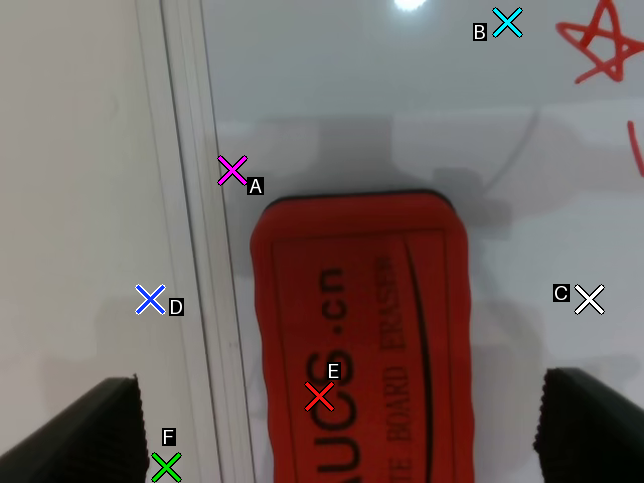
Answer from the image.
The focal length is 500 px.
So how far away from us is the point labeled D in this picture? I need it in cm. 16.8
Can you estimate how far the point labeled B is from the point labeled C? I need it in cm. 9.1
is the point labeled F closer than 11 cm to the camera no
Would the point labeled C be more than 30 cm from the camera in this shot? no
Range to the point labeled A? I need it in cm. 15.8
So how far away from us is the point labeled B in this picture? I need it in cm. 14.5
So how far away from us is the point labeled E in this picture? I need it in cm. 14.9
